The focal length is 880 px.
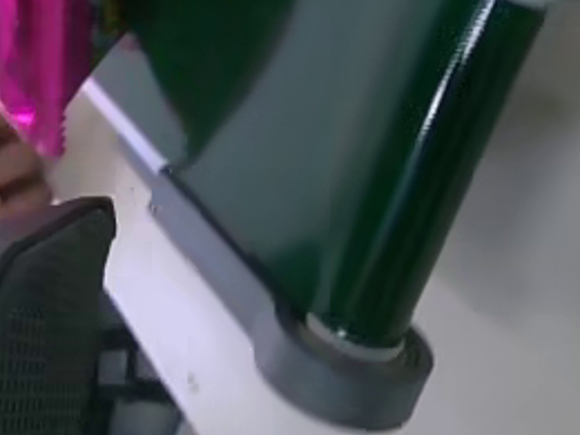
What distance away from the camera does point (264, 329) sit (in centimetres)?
19.2

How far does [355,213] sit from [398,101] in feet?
0.083

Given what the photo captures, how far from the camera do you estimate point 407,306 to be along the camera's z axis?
18.1 centimetres

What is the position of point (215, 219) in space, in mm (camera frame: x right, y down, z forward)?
(-18, 0, 221)

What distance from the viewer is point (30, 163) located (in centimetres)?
48.2

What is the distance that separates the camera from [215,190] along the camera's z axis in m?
0.220

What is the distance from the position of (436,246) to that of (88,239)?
3.70 inches

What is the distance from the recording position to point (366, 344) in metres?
0.182

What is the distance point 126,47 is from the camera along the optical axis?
25.6 cm

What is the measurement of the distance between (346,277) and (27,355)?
0.356 feet

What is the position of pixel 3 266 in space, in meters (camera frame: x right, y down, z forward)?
(-0.024, 0.004, 0.076)

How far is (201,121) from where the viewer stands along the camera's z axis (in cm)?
22.5

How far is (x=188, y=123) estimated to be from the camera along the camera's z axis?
0.230m

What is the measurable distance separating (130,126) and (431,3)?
0.121 m

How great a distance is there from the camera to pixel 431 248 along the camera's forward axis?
174 millimetres

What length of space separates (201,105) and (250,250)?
43 mm

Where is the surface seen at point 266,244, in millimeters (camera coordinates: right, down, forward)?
(-5, 6, 203)
